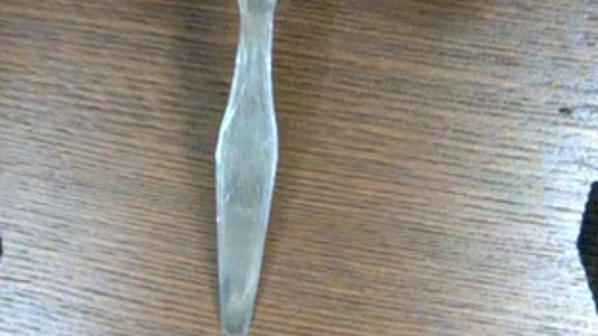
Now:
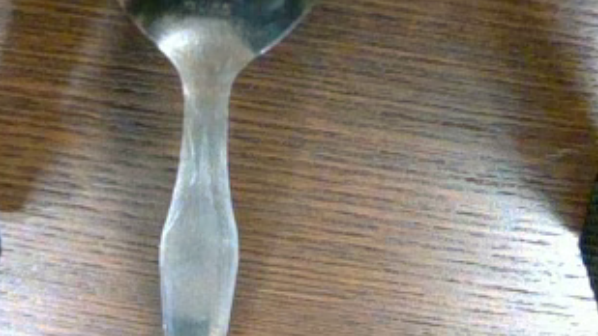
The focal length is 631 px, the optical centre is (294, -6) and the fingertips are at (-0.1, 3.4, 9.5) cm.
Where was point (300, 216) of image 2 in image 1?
[326, 134]
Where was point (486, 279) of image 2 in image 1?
[478, 190]
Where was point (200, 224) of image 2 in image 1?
[249, 125]
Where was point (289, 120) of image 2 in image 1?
[316, 51]
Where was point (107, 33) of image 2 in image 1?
out of view
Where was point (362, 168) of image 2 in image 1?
[375, 92]
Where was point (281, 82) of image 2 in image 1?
[310, 18]
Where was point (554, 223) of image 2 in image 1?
[532, 140]
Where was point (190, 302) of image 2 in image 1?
[239, 193]
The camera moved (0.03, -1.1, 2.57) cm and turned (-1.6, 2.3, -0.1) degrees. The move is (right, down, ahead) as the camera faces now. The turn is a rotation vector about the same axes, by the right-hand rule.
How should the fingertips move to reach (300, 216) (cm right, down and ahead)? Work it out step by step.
Same point in image 1: (326, 134)
Lens distortion: small
Corrected for the turn = (326, 134) rotated by (1.6, -2.3, 0.1) degrees = (300, 115)
Shift in y = 115 - 216 = -101 px
Pixels from centre = 115 - (-6) = 121 px
Depth = (focal length * move down - pixels from centre * move ahead) / shift = (631 * (-1.1) - 121 * 2.57) / (-101) = (-694.1 - 310.97) / (-101) = -1005.07 / (-101) = 10.0 cm
Right of the camera = (x - centre x) * depth / focal length = (300 - 294) * 10.0 / 631 = 0.1 cm
Down from the camera = (y - centre y) * depth / focal length = (216 - (-6)) * 10.0 / 631 = 3.5 cm
Offset = (right, down, depth) - fingertips = (0.1, 3.5, 10.0) - (-0.1, 3.4, 9.5) = (0.2, 0.1, 0.5) cm
Is that point where the fingertips would close? yes
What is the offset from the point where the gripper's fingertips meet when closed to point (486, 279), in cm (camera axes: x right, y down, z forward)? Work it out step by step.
Same point in image 1: (478, 190)
Lens distortion: small
Corrected for the turn = (478, 190) rotated by (1.6, -2.3, 0.1) degrees = (449, 169)
Shift in y = 169 - 279 = -110 px
Pixels from centre = 169 - (-6) = 175 px
Depth = (focal length * move down - pixels from centre * move ahead) / shift = (631 * (-1.1) - 175 * 2.57) / (-110) = (-694.1 - 449.75) / (-110) = -1143.85 / (-110) = 10.4 cm
Right of the camera = (x - centre x) * depth / focal length = (486 - 294) * 10.4 / 631 = 3.2 cm
Down from the camera = (y - centre y) * depth / focal length = (279 - (-6)) * 10.4 / 631 = 4.7 cm
Offset = (right, down, depth) - fingertips = (3.2, 4.7, 10.4) - (-0.1, 3.4, 9.5) = (3.3, 1.3, 0.9) cm
Is that point where the fingertips would close? maybe
